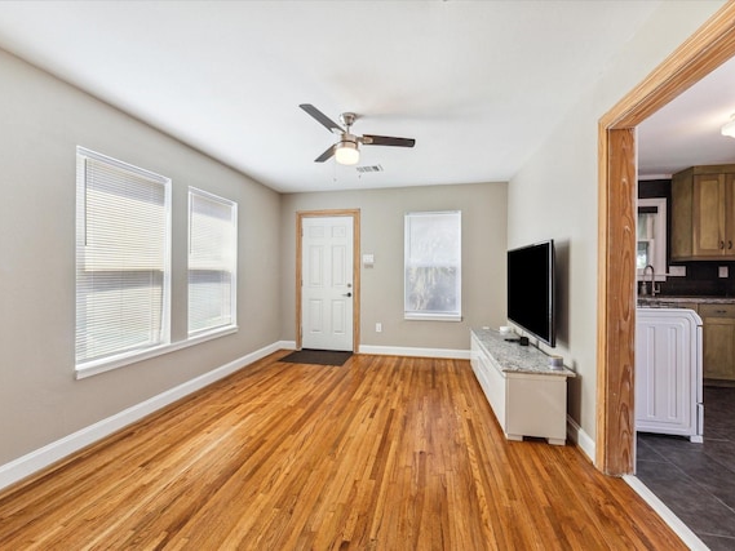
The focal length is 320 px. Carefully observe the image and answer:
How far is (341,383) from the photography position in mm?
3515

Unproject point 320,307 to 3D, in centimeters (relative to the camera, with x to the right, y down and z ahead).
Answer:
(-74, 51, 498)

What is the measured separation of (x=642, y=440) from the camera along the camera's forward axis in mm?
2356

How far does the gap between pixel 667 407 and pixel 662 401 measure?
0.17ft

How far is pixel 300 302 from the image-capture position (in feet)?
16.5

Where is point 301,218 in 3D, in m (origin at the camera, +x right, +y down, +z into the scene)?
(-1.06, -0.91, 5.02)

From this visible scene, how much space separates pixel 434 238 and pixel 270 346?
116 inches

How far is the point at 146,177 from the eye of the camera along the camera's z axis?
2.76 m

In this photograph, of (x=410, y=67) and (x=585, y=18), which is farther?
(x=410, y=67)

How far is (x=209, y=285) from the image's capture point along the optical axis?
3.58 metres

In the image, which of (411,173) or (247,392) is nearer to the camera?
(247,392)

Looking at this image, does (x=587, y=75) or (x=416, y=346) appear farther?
(x=416, y=346)

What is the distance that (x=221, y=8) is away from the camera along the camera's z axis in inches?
60.3

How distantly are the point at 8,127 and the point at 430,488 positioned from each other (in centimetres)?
324

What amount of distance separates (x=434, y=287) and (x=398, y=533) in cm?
341

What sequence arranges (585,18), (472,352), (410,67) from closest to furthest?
(585,18)
(410,67)
(472,352)

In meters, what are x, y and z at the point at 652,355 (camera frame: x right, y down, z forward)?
(2.08, 0.58, 2.32)

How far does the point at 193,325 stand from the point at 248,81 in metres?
2.44

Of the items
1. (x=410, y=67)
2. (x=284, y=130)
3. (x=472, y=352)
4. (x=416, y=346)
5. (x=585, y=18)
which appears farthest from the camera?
(x=416, y=346)

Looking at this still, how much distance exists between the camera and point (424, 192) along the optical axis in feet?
15.2

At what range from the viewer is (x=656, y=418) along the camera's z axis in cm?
235

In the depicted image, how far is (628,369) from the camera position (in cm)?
191

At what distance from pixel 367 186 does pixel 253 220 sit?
1.69 meters
